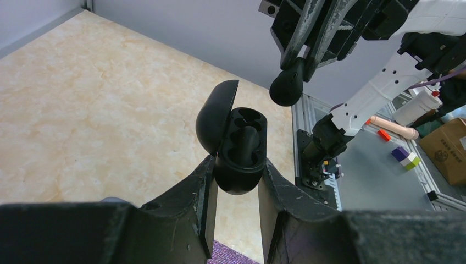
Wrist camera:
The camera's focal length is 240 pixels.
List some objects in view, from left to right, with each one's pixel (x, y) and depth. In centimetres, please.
- red block: [382, 133], 90.9 cm
- purple and green block: [409, 160], 82.5 cm
- white plastic bottle: [427, 100], 95.4 cm

